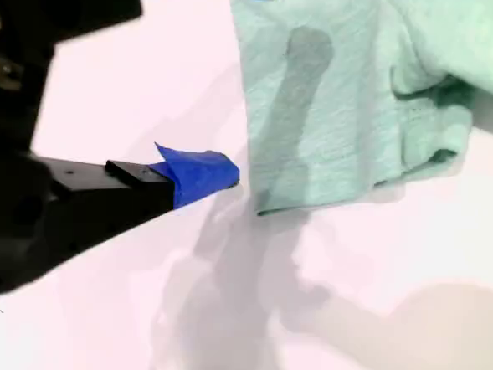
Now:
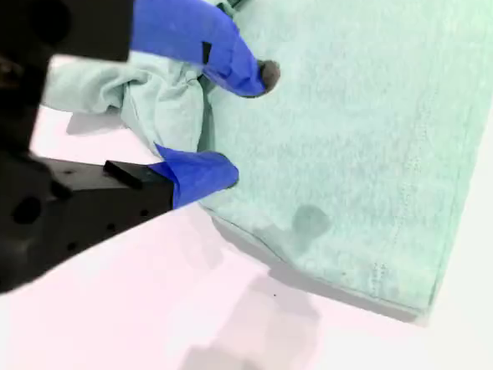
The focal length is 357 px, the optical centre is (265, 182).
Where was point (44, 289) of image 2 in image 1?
[277, 340]
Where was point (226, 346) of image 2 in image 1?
out of view
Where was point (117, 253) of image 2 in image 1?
[480, 333]
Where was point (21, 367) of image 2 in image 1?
out of view
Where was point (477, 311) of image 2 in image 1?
out of view
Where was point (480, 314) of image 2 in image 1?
out of view
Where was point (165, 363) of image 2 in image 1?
out of view
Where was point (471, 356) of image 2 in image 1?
out of view
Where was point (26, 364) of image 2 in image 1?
out of view
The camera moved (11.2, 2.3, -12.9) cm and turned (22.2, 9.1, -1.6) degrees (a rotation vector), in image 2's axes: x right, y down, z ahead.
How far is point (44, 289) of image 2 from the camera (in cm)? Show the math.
In image 1: (277, 340)
Lens distortion: too large to triangulate
Estimated depth ≈ 21.1 cm
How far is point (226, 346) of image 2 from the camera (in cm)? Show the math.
In image 1: out of view, so can't triangulate
Estimated depth ≈ 14.4 cm
